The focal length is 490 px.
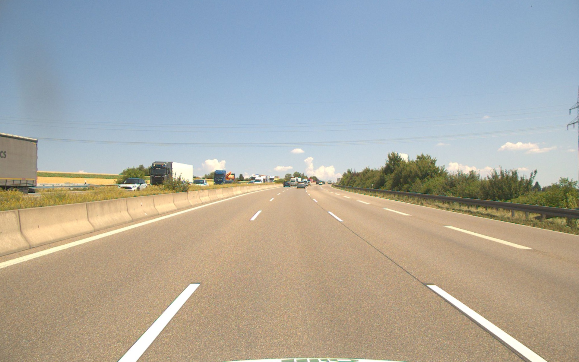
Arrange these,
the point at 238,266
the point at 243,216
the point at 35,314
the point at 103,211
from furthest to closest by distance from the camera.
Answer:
the point at 243,216 > the point at 103,211 > the point at 238,266 > the point at 35,314

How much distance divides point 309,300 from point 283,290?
0.63 meters

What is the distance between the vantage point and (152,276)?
25.8ft

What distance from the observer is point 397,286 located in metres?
7.36

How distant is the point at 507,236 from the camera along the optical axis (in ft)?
49.7

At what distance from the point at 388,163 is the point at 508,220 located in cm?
5422

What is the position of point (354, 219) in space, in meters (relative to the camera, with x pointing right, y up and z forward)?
(2.53, -1.69, 20.64)

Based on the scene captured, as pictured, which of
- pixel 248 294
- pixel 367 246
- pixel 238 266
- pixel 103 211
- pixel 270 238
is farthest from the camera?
pixel 103 211

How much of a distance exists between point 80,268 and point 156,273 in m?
1.47

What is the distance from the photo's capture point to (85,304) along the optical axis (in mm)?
6138

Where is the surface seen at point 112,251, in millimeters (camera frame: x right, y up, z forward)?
(-3921, -1506, 10508)

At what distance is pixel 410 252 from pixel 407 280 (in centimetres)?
329

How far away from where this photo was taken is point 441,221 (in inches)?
802

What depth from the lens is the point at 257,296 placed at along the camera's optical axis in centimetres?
660

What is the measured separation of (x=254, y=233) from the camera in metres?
14.7

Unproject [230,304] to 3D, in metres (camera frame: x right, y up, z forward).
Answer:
(-0.81, -1.54, 6.23)

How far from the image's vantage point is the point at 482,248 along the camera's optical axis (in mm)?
12015

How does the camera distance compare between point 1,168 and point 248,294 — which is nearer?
point 248,294

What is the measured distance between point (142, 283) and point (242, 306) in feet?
6.96

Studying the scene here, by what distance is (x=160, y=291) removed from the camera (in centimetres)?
687

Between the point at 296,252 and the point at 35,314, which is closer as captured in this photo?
the point at 35,314

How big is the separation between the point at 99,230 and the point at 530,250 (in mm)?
11624

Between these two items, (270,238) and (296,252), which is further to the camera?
(270,238)
